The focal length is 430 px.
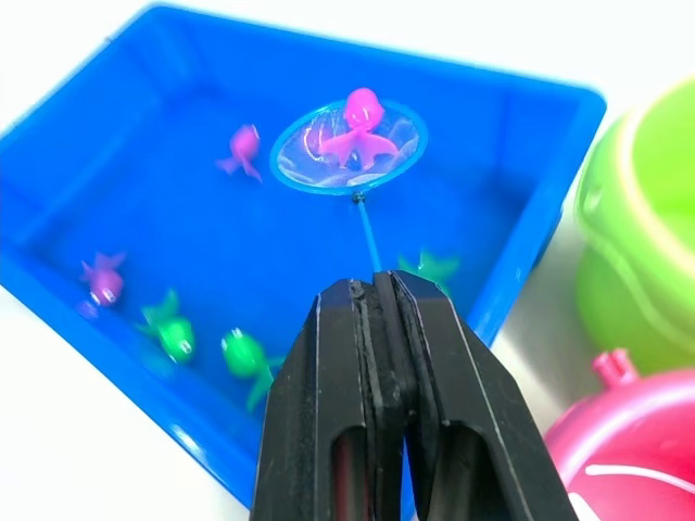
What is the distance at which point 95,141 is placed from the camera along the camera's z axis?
27.4 cm

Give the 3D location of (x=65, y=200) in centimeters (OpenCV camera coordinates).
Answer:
(-18.2, -3.7, 27.0)

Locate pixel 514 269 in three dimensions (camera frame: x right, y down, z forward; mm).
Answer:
(58, 4, 148)

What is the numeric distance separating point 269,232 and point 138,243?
0.09 meters

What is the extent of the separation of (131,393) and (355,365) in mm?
120

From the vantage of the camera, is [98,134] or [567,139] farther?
[98,134]

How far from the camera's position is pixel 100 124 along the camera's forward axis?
274 millimetres

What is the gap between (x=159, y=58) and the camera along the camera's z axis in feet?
0.94

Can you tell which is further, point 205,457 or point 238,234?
point 238,234

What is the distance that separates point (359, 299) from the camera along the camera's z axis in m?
0.08

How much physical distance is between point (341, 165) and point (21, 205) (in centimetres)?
20.1

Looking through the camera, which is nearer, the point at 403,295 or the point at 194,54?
the point at 403,295

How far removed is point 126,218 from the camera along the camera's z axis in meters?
0.27

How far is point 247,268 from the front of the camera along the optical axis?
237mm

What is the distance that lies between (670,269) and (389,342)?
4.02 inches

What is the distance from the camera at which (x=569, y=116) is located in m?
0.18

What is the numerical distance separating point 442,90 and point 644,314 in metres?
0.13

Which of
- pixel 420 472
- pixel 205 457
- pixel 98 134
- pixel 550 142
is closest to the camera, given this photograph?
pixel 420 472

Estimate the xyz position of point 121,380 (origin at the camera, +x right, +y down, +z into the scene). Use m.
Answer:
(-0.082, 0.044, 0.151)

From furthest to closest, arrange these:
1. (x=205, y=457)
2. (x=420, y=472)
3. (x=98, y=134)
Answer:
(x=98, y=134) → (x=205, y=457) → (x=420, y=472)

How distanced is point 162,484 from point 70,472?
0.185ft

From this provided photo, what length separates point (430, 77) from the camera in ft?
0.68

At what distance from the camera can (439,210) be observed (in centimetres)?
23.0
